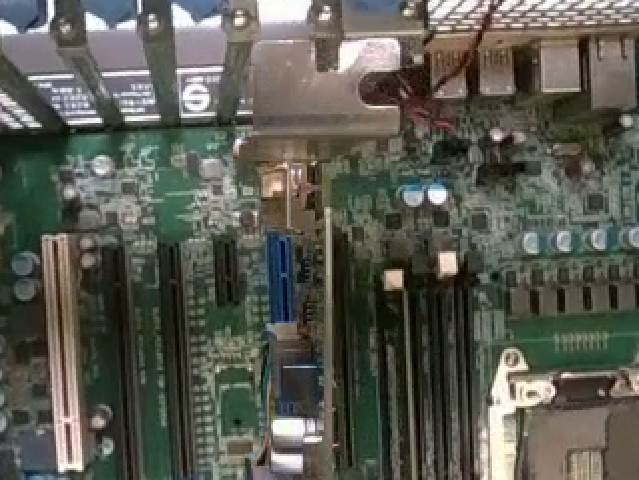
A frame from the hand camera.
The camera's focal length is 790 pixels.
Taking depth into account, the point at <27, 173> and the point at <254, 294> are 96 mm apart.
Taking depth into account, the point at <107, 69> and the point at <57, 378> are 119 mm apart.
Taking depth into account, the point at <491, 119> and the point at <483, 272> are 61 mm apart.
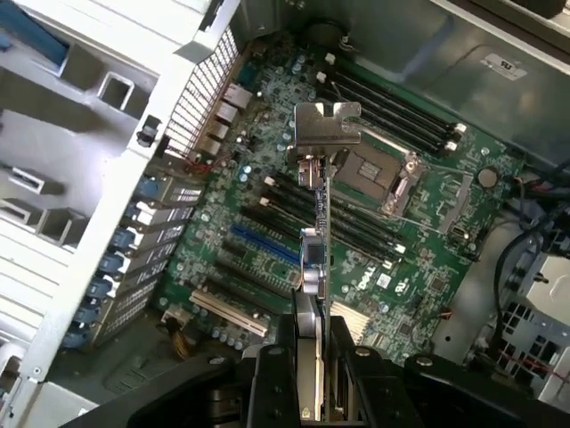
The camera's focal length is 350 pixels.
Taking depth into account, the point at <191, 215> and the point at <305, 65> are 194 mm apart.
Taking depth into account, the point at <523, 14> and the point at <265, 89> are 221 mm apart.
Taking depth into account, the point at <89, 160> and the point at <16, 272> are 152 mm apart.
